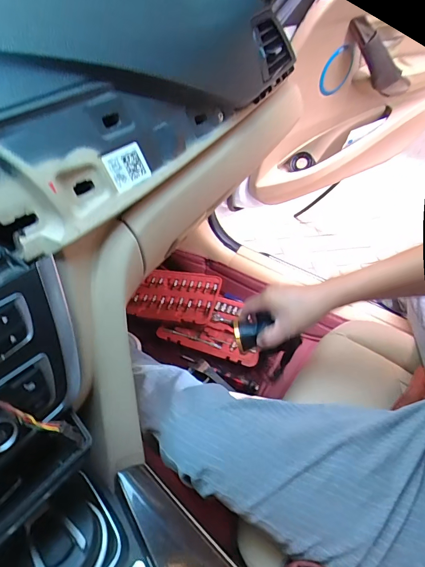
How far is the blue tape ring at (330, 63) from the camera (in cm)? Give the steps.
Opposite edges: (350, 44), (324, 96)
Physical size ≈ 15.7 cm
Size in the image = √((350 - 324)² + (96 - 44)²) = 58 px
Focal length ≈ 360 px
Depth = focal length × physical size / size in the image = 360 × 15.7 / 58 = 97.4 cm
